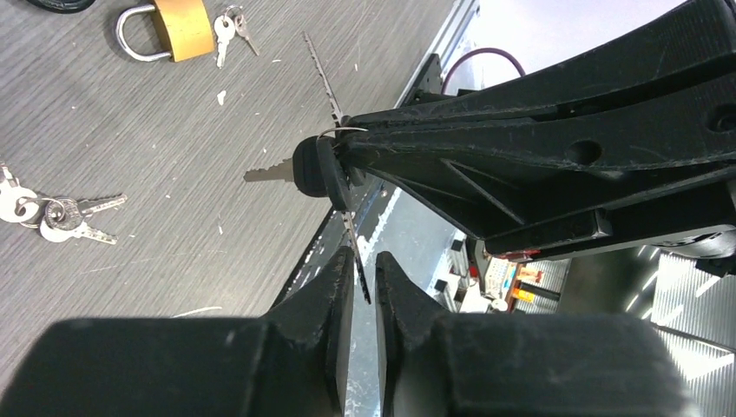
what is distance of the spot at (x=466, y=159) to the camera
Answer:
The spot at (x=466, y=159) sits about 13.6 cm away.
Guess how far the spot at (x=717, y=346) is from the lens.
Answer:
That's 245.9 cm.
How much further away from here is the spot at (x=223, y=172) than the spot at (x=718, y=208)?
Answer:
Depth difference is 17.9 cm.
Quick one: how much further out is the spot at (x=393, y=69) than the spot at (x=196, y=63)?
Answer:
About 23.4 cm.
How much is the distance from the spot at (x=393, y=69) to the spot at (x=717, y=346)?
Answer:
Estimated: 319.8 cm.
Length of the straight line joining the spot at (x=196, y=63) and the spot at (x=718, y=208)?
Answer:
28.6 cm
